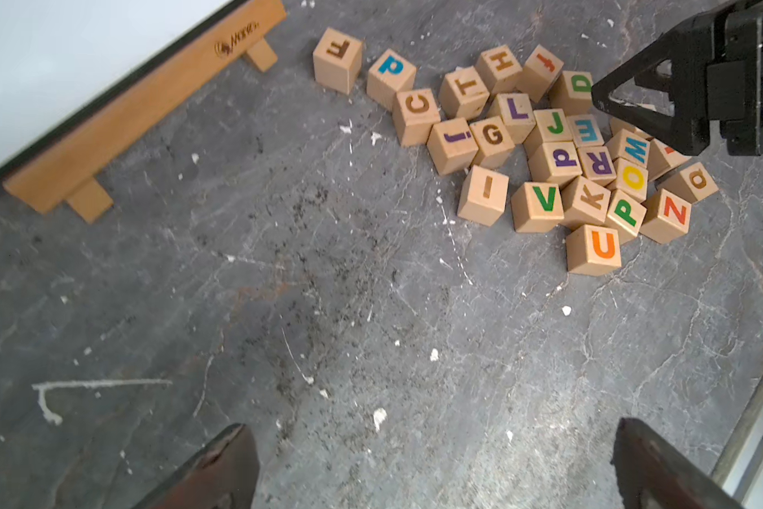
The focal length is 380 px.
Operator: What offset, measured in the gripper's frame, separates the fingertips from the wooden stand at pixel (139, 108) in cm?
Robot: 17.5cm left; 4.8cm up; 17.0cm forward.
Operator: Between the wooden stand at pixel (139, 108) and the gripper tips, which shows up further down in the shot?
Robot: The gripper tips.
